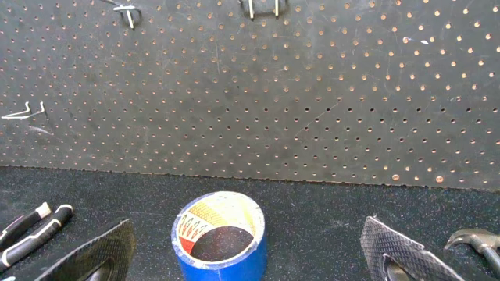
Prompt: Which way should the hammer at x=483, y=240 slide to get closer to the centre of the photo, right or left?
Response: Left

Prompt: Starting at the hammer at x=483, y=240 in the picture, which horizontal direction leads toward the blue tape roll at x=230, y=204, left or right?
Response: Left

